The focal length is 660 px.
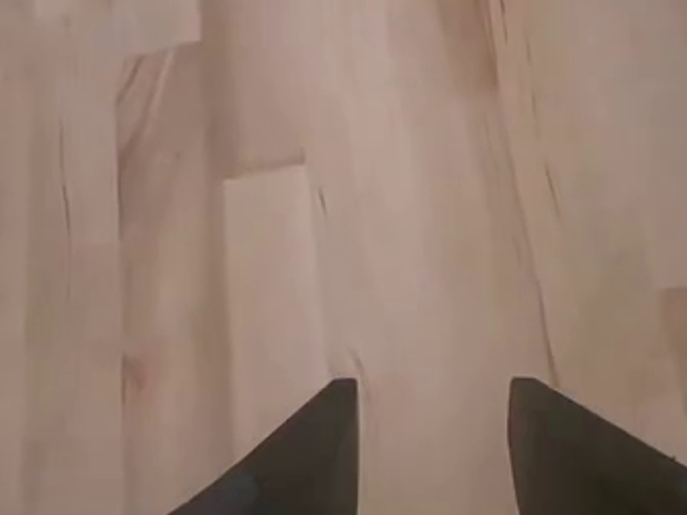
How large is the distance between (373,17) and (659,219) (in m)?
0.17

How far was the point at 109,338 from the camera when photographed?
0.30m

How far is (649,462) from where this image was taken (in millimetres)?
72

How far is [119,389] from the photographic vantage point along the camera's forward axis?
0.29m

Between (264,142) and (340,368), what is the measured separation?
0.12m

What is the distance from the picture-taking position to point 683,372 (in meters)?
0.26

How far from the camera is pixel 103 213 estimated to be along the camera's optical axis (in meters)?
0.32

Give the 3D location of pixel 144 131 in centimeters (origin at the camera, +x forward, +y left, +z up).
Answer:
(33.3, 9.7, 6.1)

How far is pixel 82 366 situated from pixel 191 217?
0.271ft

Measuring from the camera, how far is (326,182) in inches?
12.09

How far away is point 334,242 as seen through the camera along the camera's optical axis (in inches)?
11.71

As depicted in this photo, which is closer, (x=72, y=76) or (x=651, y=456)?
(x=651, y=456)

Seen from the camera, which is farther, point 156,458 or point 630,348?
point 156,458

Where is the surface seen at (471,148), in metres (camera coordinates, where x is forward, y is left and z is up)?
(0.300, -0.058, 0.049)

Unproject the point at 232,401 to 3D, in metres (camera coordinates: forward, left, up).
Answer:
(0.283, 0.047, -0.062)

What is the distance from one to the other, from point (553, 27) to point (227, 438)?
9.38 inches

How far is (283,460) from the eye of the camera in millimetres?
74

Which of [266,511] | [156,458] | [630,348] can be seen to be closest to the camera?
[266,511]

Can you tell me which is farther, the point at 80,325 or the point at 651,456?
the point at 80,325

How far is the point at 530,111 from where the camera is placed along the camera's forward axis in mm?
301

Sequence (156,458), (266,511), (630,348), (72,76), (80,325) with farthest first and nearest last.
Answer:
(72,76), (80,325), (156,458), (630,348), (266,511)

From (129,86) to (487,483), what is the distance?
0.835ft

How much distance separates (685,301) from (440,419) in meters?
0.11
